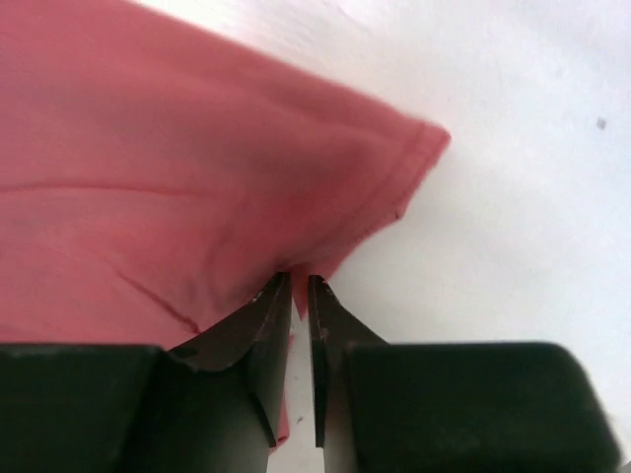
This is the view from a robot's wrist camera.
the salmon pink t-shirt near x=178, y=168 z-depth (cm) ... 13.4
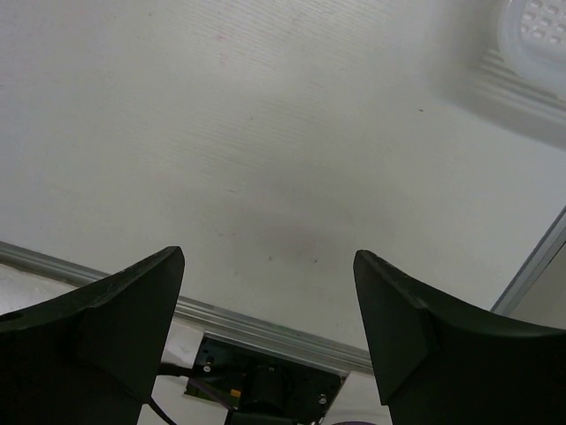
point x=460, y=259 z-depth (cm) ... 38.0
